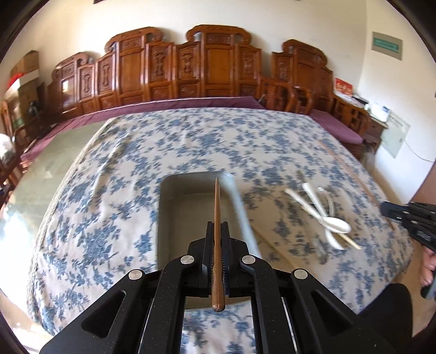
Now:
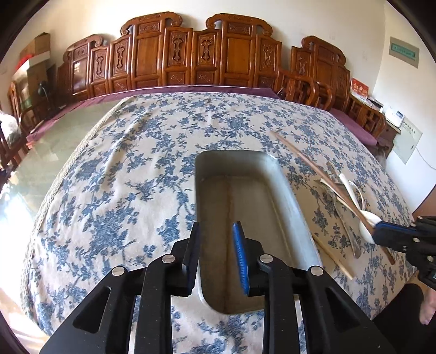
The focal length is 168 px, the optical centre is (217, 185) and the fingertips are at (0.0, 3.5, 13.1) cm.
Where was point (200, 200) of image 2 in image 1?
[169, 217]
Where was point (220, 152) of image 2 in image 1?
[182, 175]
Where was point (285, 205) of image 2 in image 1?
[240, 220]
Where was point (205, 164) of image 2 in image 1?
[171, 187]
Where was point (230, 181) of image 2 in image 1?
[197, 198]
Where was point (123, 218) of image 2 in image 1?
[108, 235]
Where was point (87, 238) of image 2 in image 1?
[80, 252]
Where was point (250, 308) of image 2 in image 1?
[203, 307]
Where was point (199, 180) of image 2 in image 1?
[166, 201]
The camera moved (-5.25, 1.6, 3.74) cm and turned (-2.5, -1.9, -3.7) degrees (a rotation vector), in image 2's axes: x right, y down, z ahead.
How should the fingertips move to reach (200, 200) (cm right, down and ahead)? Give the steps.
In image 1: (169, 217)
Lens distortion: too large to triangulate
Depth ≈ 24.6 cm
Right of the camera = (x - centre x) * depth / focal length = (200 - 217) * 24.6 / 168 = -2.5 cm
Down from the camera = (y - centre y) * depth / focal length = (200 - 185) * 24.6 / 168 = 2.2 cm
Offset = (right, down, depth) - fingertips = (-2.5, 2.2, 24.6) - (0.0, 3.5, 13.1) = (-2.5, -1.3, 11.5) cm
Would closing now pinch that exact spot? no
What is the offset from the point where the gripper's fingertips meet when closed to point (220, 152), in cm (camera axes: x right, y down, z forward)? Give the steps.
In image 1: (182, 175)
Lens distortion: small
With the camera's turn undone = (182, 175) rotated by (2.5, 1.9, 3.7) degrees = (189, 166)
Parallax in x = 189 - 220 = -31 px
Pixels from centre = 189 - 217 = -28 px
Depth = (focal length * move right - pixels from centre * move ahead) / parallax = (168 * (-5.25) - (-28) * 3.74) / (-31) = (-882 - (-104.72)) / (-31) = -777.28 / (-31) = 25.1 cm
Right of the camera = (x - centre x) * depth / focal length = (220 - 217) * 25.1 / 168 = 0.4 cm
Down from the camera = (y - centre y) * depth / focal length = (152 - 185) * 25.1 / 168 = -4.9 cm
Offset = (right, down, depth) - fingertips = (0.4, -4.9, 25.1) - (0.0, 3.5, 13.1) = (0.4, -8.4, 12.0) cm
Would closing now pinch that exact spot? no
